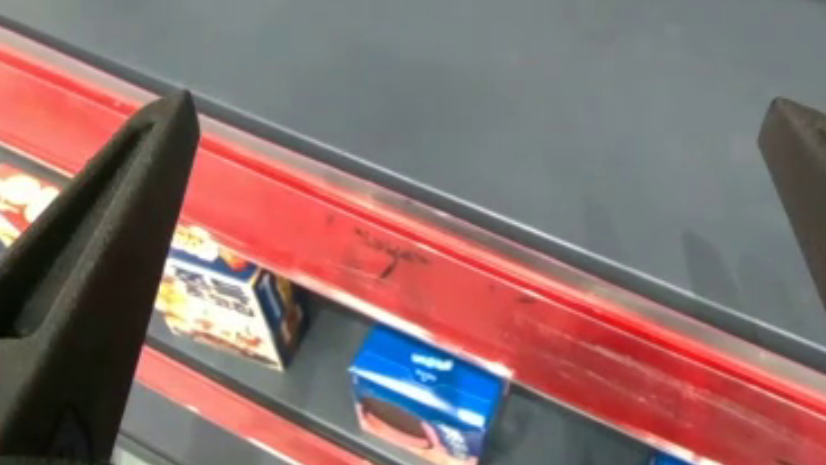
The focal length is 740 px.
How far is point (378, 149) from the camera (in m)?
0.22
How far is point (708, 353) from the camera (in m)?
0.19
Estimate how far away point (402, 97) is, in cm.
23.0
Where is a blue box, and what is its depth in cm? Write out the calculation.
Pixel: (427, 396)
Edges: (351, 366), (487, 429)
Span in pixels = √((487 − 351)² + (429 − 366)²) = 150 px
True span ≈ 8.3 cm
Distance = focal length × true span / span in pixels = 740 × 8.3 / 150 = 40.9 cm
